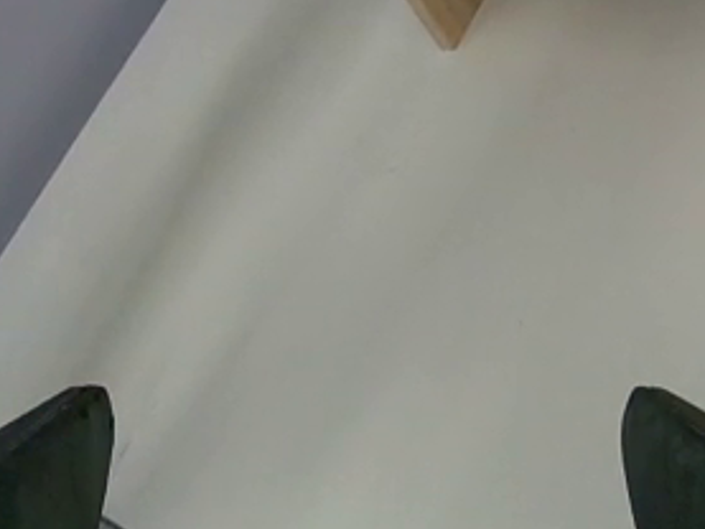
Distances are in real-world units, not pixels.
The point at (x=388, y=453) lies at a distance from the point at (x=67, y=296) of about 361 mm.
The point at (x=255, y=415) lies at a distance from the point at (x=41, y=258) of about 318 mm.
The point at (x=26, y=364) lies at a distance from the point at (x=187, y=303) of about 162 mm.
